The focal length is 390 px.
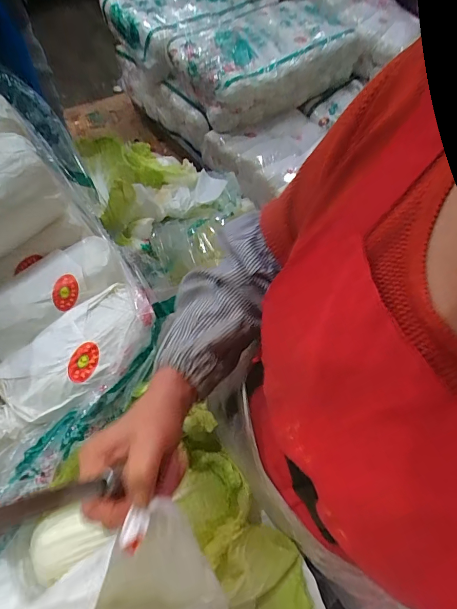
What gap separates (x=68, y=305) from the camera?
492mm

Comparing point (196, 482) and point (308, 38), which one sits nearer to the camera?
point (196, 482)

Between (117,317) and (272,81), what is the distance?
4.298 feet

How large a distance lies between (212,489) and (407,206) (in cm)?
34.7

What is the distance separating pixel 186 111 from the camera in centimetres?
161.7

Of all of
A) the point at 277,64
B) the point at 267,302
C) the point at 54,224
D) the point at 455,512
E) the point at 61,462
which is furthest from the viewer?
the point at 277,64

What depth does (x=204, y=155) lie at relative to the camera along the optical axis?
1.555 metres

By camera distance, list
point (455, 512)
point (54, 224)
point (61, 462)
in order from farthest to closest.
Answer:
point (54, 224) > point (61, 462) > point (455, 512)

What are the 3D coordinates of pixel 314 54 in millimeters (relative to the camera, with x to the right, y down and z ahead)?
(324, -942, 1487)

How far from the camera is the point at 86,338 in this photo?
45.8 cm

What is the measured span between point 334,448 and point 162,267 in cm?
55.2

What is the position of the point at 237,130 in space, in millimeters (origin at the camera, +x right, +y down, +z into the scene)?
(35, -666, 1510)

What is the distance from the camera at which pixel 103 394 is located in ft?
1.369

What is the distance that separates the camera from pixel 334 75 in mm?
1597

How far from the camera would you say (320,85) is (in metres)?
1.604

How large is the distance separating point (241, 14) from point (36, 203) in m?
1.609

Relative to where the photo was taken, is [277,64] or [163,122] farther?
[163,122]

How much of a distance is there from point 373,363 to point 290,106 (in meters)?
1.611

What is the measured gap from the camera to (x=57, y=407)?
1.419 feet

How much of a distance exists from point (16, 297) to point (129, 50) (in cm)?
163.4

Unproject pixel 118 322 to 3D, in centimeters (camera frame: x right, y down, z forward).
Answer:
(-13.1, 2.2, 46.7)

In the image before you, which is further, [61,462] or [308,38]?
[308,38]

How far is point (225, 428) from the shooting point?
0.452 metres
